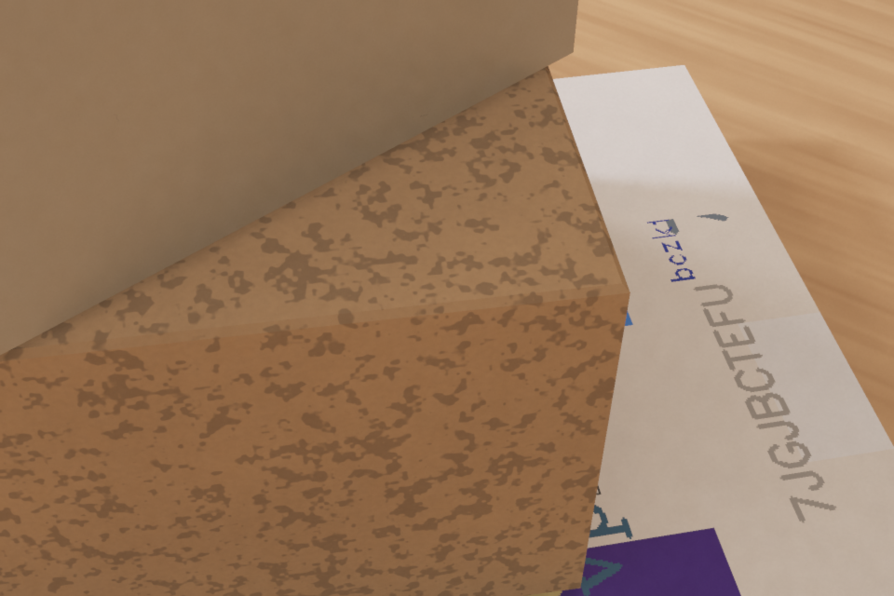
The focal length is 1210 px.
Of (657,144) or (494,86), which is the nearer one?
(494,86)

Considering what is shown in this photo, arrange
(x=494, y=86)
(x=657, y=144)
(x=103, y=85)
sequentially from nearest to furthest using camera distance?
(x=103, y=85) < (x=494, y=86) < (x=657, y=144)

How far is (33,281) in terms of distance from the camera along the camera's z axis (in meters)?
0.121

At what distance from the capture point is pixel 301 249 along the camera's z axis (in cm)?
13.6

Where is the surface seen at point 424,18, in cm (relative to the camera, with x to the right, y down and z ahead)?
(-0.3, -3.2, 13.7)

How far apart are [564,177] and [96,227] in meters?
0.055

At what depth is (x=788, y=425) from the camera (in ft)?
0.656

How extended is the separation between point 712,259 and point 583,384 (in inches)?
3.63

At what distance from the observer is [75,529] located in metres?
0.148

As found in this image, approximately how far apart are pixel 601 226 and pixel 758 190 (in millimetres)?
141

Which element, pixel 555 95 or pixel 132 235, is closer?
pixel 132 235

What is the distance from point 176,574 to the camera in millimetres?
158

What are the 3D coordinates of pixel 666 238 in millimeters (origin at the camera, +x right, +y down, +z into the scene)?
(42, -11, 231)

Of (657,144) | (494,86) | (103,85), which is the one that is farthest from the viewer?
(657,144)

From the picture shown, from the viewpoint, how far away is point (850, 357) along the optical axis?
235 millimetres

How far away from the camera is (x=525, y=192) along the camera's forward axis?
5.61 inches

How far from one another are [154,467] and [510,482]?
45 mm

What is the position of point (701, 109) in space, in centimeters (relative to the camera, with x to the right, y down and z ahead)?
(5.4, -4.0, 25.8)

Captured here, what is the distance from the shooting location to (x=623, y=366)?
0.208m

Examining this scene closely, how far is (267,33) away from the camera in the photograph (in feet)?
0.403

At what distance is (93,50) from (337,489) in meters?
0.064

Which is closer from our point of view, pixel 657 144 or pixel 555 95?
pixel 555 95

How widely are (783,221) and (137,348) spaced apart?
17.3 centimetres
